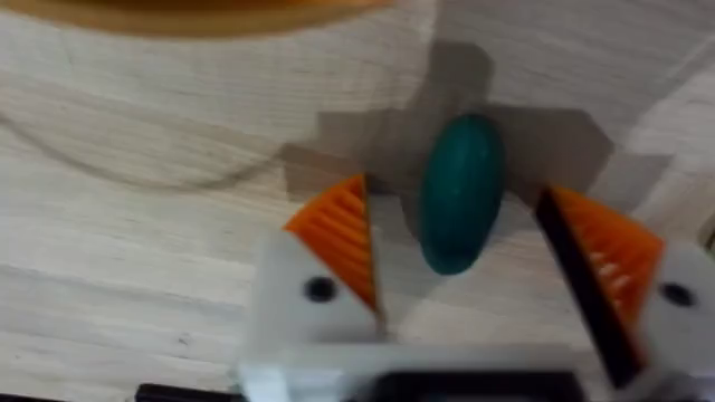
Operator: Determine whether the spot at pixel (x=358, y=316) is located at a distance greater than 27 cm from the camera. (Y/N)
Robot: N
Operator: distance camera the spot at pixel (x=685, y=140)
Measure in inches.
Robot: 6.7 in
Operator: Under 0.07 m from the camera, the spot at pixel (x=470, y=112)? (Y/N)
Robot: N
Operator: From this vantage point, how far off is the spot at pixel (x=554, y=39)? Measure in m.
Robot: 0.150 m
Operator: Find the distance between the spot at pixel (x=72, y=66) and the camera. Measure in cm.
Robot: 16.1 cm
